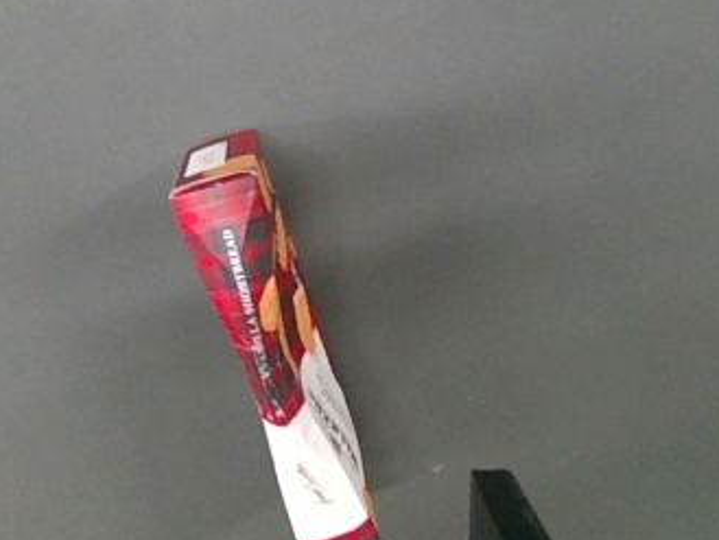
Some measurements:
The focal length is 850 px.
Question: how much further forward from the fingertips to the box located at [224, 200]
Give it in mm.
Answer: 230

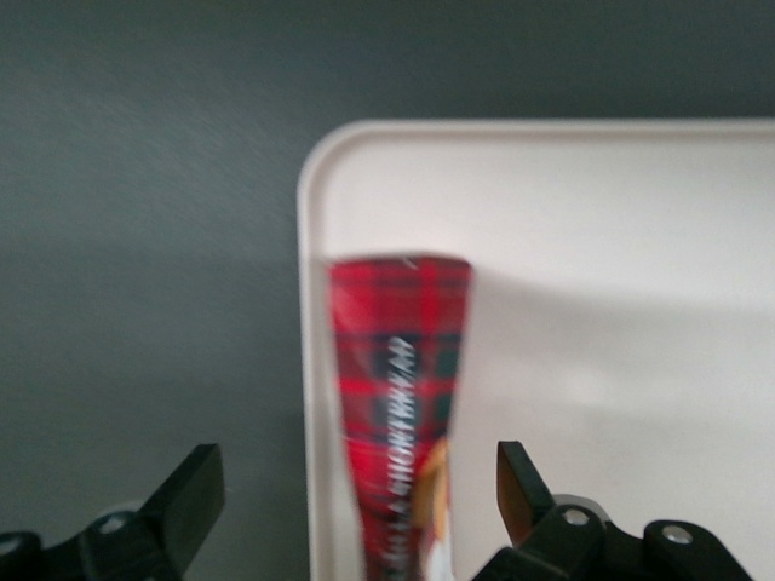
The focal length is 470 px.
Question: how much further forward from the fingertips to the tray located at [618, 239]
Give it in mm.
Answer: 72

